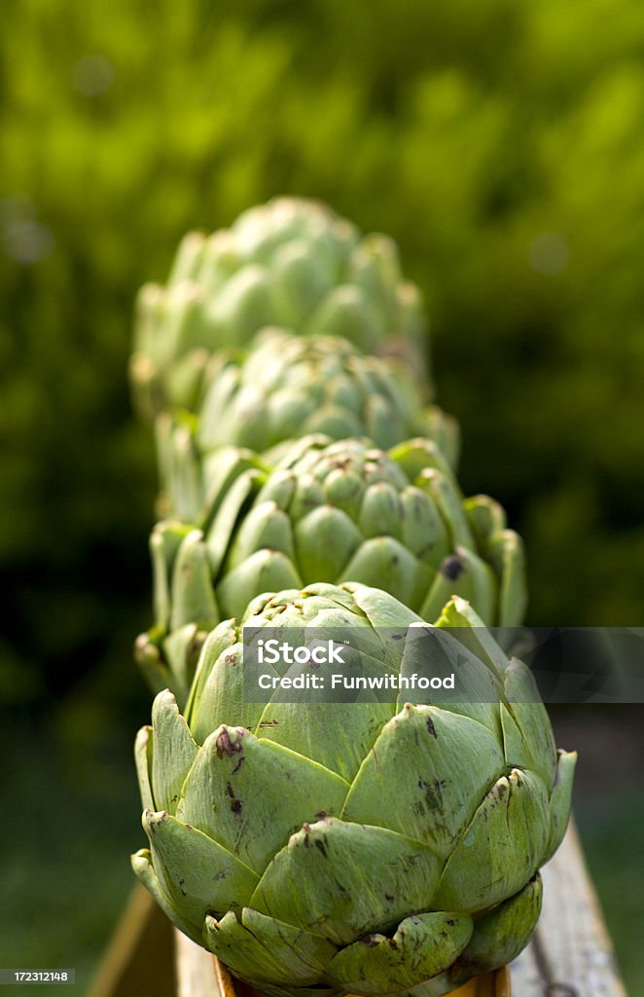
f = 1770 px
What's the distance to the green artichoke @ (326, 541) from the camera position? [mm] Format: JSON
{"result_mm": 523}

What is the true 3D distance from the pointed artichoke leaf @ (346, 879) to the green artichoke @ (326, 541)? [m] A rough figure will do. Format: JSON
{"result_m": 0.14}

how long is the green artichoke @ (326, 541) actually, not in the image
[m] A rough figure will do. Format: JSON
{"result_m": 0.11}

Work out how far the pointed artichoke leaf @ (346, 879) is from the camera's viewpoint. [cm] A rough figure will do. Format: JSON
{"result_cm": 41}

